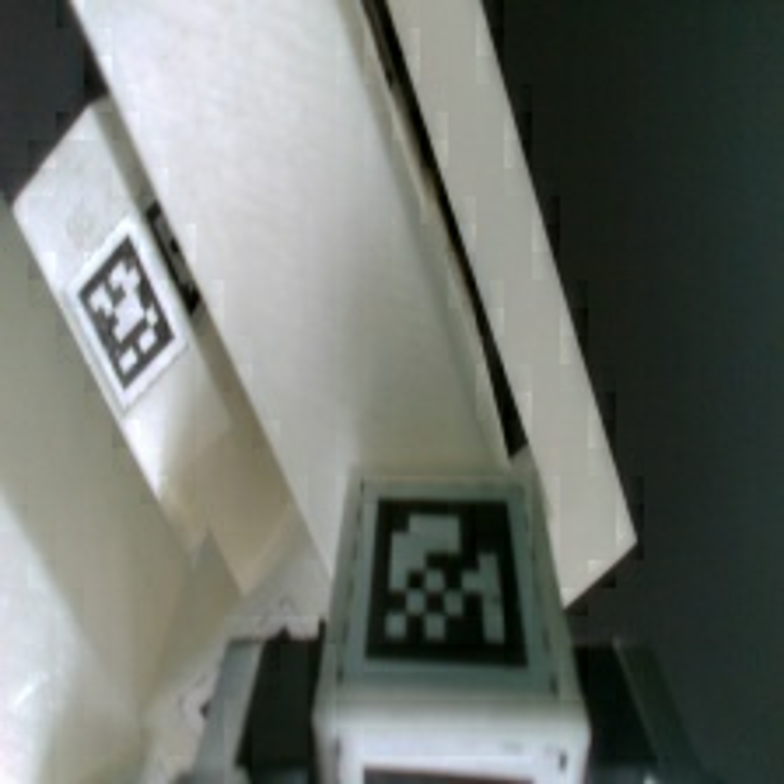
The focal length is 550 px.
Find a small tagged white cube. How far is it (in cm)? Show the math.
Position in the image: (446, 656)
Edges: (330, 631), (565, 631)
Size in pixels = 565 − 330 = 235 px
Physical size ≈ 2.8 cm
Distance from the camera = focal length × physical size ÷ size in pixels = 550 × 2.8 ÷ 235 = 6.6 cm
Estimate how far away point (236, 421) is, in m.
0.173
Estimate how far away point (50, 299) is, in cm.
11.7
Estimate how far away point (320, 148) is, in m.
0.082
